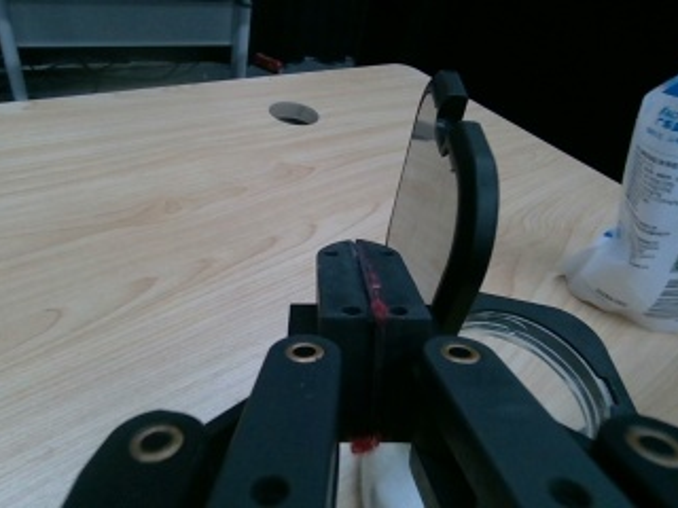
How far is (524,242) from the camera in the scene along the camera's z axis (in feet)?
1.21

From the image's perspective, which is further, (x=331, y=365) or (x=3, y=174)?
(x=3, y=174)

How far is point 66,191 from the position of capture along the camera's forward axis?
0.29m

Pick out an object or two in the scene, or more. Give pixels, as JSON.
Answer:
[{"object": "raised lid", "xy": [448, 200]}]

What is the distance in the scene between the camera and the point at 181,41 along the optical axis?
1.53 meters

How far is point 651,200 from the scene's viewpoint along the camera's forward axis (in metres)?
0.27

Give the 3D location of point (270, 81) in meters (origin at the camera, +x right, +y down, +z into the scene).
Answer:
(-0.075, -0.187, 0.495)

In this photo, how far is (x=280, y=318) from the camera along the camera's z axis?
0.840ft

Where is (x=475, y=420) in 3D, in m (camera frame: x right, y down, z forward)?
(0.017, 0.021, 0.058)

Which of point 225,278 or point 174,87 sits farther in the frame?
point 174,87

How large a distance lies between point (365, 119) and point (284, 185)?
6.32 inches

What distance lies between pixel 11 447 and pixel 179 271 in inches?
4.65

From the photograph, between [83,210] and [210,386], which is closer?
[210,386]

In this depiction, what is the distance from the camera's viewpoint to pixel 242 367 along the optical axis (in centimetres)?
22.8

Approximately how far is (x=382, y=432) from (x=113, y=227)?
0.25m

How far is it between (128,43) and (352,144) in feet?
4.44

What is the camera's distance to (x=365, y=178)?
1.277 feet

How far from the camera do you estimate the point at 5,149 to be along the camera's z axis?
312mm
